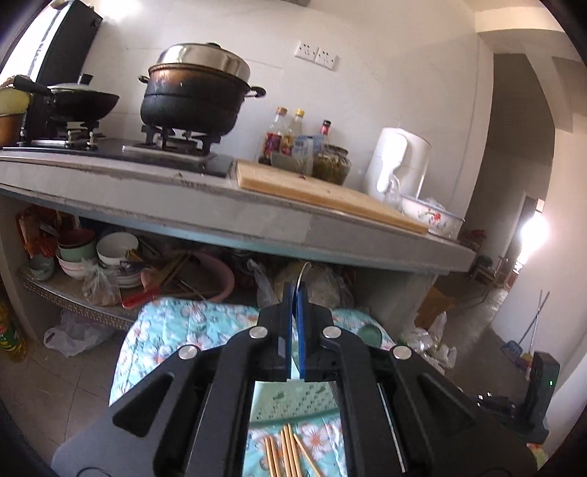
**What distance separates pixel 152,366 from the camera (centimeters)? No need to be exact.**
Approximately 27 centimeters.

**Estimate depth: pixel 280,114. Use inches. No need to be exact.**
Approximately 30 inches.

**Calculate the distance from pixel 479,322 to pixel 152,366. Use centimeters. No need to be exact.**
Approximately 287 centimeters.

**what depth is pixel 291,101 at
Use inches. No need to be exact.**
Approximately 31 inches.

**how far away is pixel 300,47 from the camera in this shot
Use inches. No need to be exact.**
Approximately 27 inches.

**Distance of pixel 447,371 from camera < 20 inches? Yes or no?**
No.

